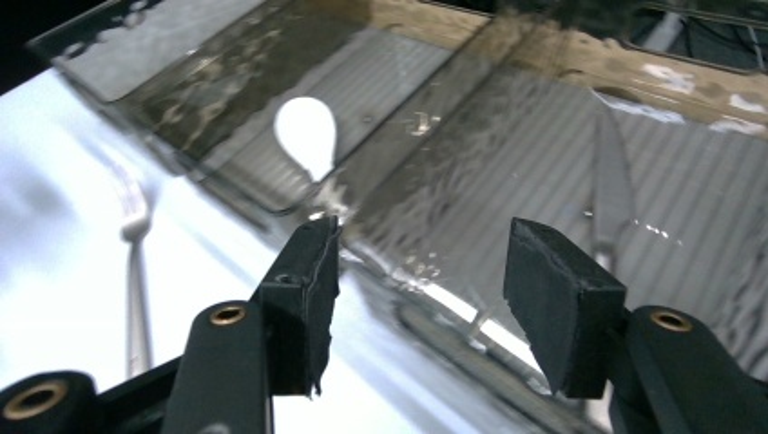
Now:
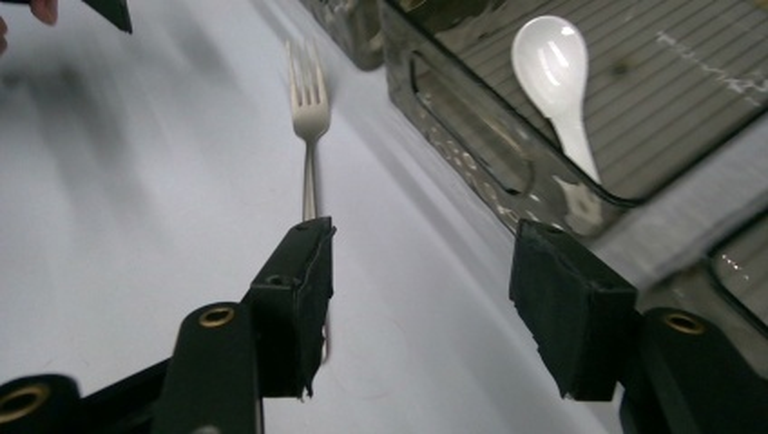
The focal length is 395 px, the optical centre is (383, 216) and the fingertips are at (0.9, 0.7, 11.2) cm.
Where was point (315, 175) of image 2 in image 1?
[140, 268]
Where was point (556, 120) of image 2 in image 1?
[311, 169]
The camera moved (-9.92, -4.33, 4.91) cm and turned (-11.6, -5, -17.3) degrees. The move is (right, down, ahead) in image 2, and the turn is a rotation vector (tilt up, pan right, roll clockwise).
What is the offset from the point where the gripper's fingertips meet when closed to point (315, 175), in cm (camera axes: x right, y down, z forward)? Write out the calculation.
In image 1: (140, 268)
Lens distortion: small
Corrected for the turn = (140, 268) rotated by (11.6, 5, 17.3) degrees = (190, 121)
Disparity in x = 190 − 315 = -125 px
Pixels from centre = 190 − 383 = -193 px
Depth = (focal length × move right − pixels from centre × move ahead) ÷ disparity = (395 × (-9.92) − (-193) × 4.91) ÷ (-125) = (-3918.4 − (-947.63)) ÷ (-125) = -2970.77 ÷ (-125) = 23.8 cm
Right of the camera = (x − centre x) × depth ÷ focal length = (315 − 383) × 23.8 ÷ 395 = -4.1 cm
Down from the camera = (y − centre y) × depth ÷ focal length = (175 − 216) × 23.8 ÷ 395 = -2.5 cm
Offset = (right, down, depth) − fingertips = (-4.1, -2.5, 23.8) − (0.9, 0.7, 11.2) = (-5.0, -3.2, 12.6) cm
Between the fingers? no
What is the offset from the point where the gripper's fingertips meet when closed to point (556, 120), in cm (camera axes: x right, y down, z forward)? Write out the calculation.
In image 1: (311, 169)
Lens distortion: small
Corrected for the turn = (311, 169) rotated by (11.6, 5, 17.3) degrees = (373, 72)
Disparity in x = 373 − 556 = -183 px
Pixels from centre = 373 − 383 = -10 px
Depth = (focal length × move right − pixels from centre × move ahead) ÷ disparity = (395 × (-9.92) − (-10) × 4.91) ÷ (-183) = (-3918.4 − (-49.1)) ÷ (-183) = -3869.3 ÷ (-183) = 21.1 cm
Right of the camera = (x − centre x) × depth ÷ focal length = (556 − 383) × 21.1 ÷ 395 = 9.2 cm
Down from the camera = (y − centre y) × depth ÷ focal length = (120 − 216) × 21.1 ÷ 395 = -5.1 cm
Offset = (right, down, depth) − fingertips = (9.2, -5.1, 21.1) − (0.9, 0.7, 11.2) = (8.3, -5.8, 9.9) cm
Between the fingers? no
